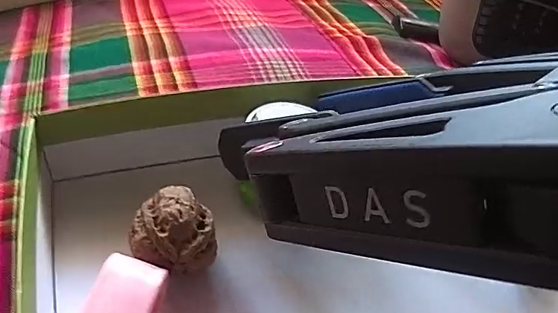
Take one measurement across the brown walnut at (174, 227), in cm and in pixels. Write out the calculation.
Physical size: about 2.8 cm
Edge pixels: (136, 212), (217, 245)
Apparent size = sqrt((217 - 136)^2 + (245 - 212)^2) = 87 px
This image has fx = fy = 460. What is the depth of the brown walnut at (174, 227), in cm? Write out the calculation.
Distance = focal length * physical size / apparent size = 460 * 2.8 / 87 = 14.8 cm
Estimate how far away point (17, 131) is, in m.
0.20
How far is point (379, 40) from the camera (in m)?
0.28
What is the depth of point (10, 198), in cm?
17.6
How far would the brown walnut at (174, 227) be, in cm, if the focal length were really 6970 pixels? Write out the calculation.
Distance = focal length * physical size / apparent size = 6970 * 2.8 / 87 = 224.3 cm
